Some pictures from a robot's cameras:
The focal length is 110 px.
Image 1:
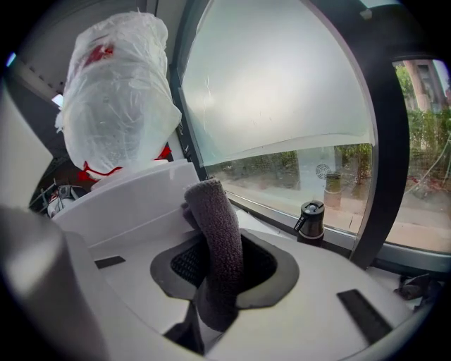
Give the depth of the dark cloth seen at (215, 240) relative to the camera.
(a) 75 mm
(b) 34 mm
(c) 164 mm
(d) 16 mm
a

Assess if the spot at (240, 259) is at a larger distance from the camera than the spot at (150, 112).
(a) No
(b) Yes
a

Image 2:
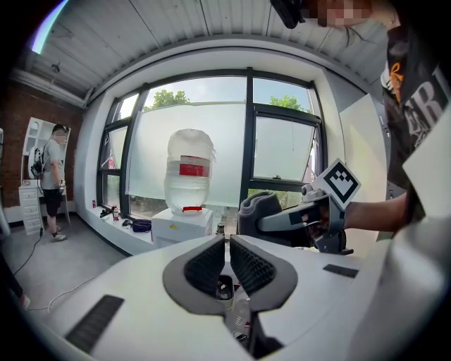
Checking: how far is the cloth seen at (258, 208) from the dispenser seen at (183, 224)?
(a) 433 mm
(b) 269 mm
a

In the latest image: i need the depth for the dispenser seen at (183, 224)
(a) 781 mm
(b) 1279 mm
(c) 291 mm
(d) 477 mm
d

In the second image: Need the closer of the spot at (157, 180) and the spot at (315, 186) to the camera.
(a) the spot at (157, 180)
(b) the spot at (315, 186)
b

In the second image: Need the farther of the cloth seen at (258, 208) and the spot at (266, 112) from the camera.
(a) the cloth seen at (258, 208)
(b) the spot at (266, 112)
b

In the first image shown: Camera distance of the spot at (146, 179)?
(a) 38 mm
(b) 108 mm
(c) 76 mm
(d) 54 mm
b

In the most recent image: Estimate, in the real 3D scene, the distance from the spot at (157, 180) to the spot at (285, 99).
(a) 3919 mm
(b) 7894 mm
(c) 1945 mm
c

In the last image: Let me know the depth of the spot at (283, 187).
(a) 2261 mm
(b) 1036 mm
b

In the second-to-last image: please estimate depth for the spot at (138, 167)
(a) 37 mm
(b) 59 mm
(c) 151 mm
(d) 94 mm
c

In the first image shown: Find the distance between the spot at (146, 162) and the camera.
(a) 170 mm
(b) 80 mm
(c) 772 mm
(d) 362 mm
a

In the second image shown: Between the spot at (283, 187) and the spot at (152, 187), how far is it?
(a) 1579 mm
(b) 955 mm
a

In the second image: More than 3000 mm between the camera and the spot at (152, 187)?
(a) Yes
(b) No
b

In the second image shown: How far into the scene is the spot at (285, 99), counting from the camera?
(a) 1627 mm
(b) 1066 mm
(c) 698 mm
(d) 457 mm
b

